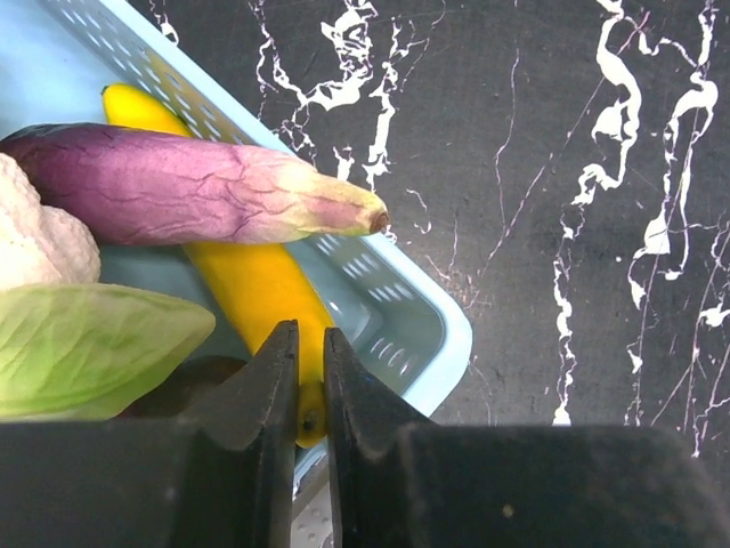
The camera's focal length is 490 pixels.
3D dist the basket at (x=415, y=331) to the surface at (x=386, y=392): 85 mm
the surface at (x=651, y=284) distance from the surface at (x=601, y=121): 85 mm
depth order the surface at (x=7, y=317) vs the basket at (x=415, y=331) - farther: the basket at (x=415, y=331)
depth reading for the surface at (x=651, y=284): 256 mm
